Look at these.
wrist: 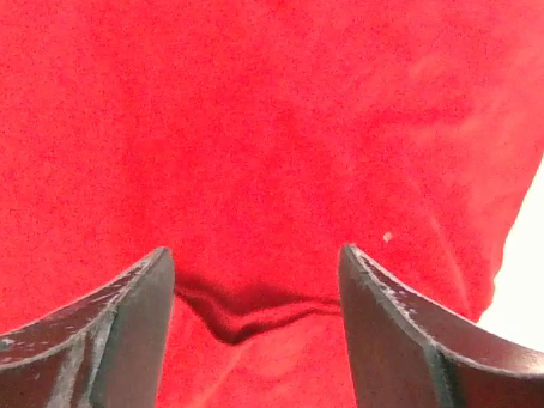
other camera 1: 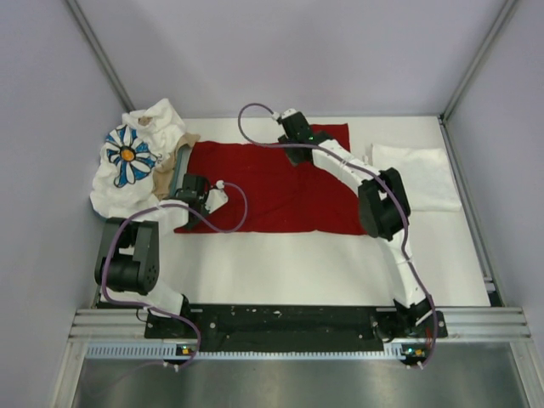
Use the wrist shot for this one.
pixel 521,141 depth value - 0.263 metres
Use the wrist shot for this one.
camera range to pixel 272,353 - 0.230 metres
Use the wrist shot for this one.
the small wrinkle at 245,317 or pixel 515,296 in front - the small wrinkle at 245,317
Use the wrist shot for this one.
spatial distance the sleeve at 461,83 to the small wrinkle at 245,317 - 0.163 metres
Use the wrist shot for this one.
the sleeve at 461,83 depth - 0.243 metres
